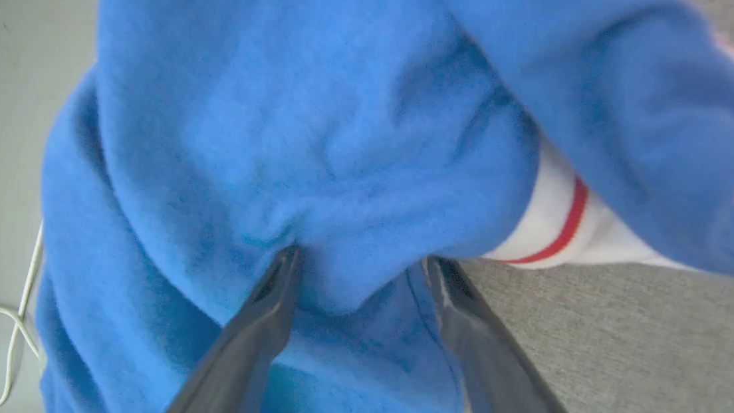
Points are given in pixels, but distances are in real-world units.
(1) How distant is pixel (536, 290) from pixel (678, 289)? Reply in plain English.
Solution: My estimate is 47 millimeters.
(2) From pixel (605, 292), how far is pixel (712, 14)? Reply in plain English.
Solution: Best guess: 112 millimeters.
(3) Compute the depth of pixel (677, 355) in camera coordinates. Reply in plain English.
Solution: 105 millimeters from the camera.
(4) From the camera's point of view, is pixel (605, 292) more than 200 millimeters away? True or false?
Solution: false
